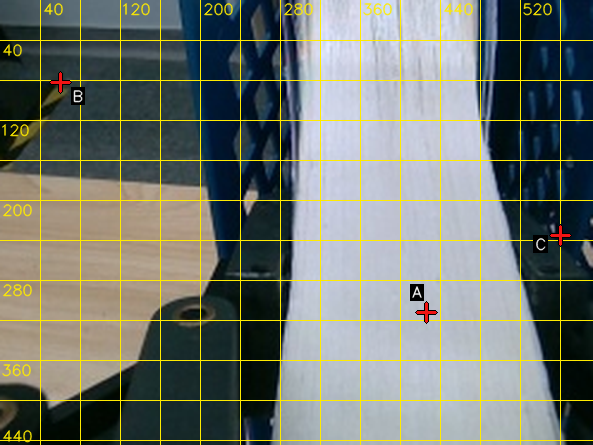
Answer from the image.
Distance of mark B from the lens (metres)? Approximately 1.52 meters.
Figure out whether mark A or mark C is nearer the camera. Mark A.
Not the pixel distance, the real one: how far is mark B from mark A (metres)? Roughly 1.66 meters.
